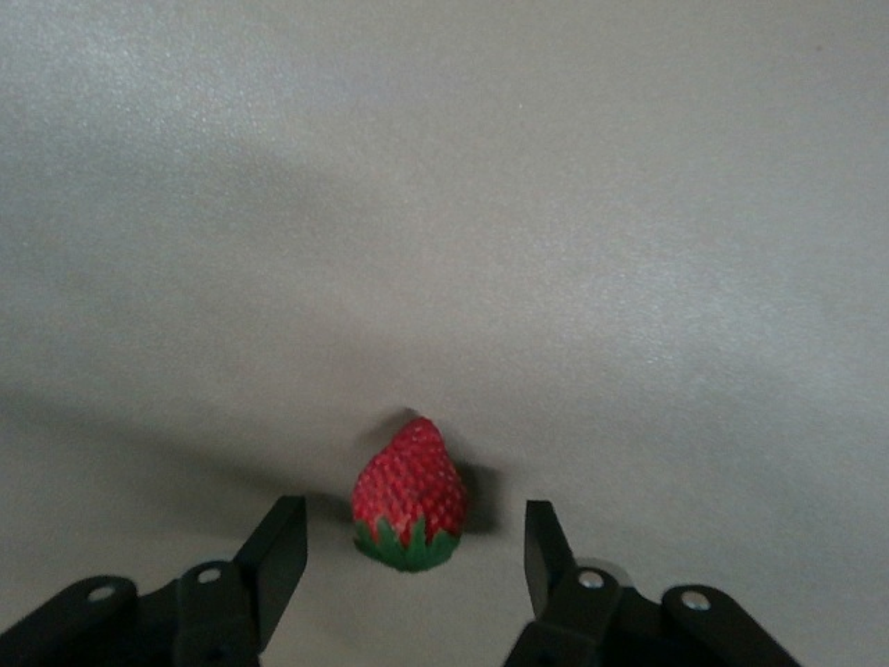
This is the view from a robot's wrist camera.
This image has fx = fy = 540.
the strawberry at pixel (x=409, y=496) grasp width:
32 millimetres
